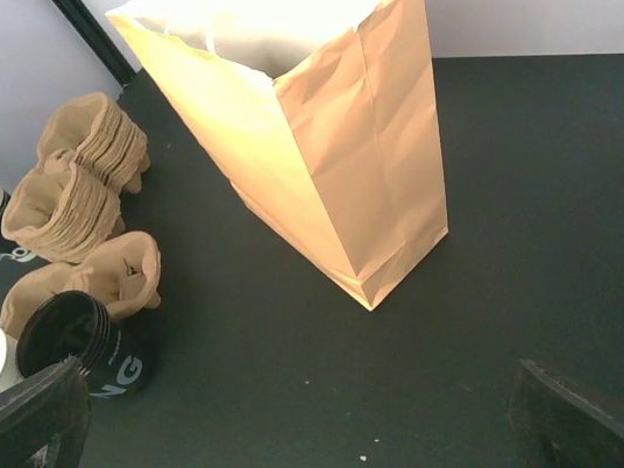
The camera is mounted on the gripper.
The actual distance between the tan paper bag at [313, 120] and the spot at [253, 259] is close to 28.4 cm.
Looking through the camera, the spot at [253, 259] is about 51.1 cm away.
Seen from the camera, the spot at [567, 72] lies at a depth of 51.2 cm.
The tan paper bag at [313, 120] has a depth from the camera of 25.0 cm.
Of the spot at [609, 146] and the spot at [583, 367], the shallower in depth is the spot at [583, 367].
Seen from the camera, the spot at [87, 228] lies at a depth of 51.5 cm.
The estimated depth of the spot at [264, 142] from the camera is 28.2 cm.
The distance between the lens and the spot at [425, 453] is 36.0 cm.
